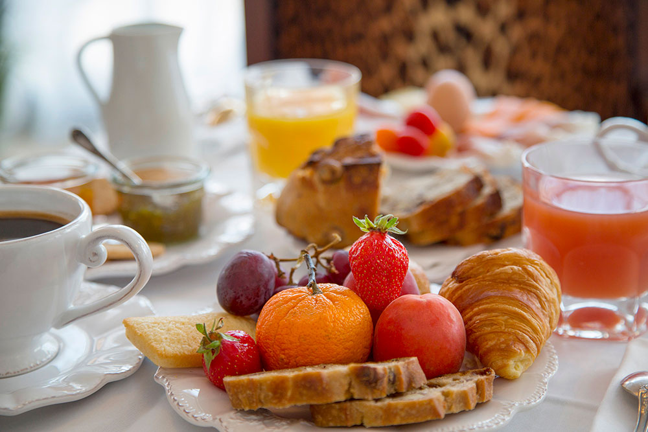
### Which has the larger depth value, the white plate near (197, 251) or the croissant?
The white plate

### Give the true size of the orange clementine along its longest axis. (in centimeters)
5.8 cm

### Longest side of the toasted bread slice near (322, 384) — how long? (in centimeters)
9.3 cm

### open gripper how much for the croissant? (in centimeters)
6.7 cm

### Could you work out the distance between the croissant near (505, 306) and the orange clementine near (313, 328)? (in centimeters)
10.2 cm

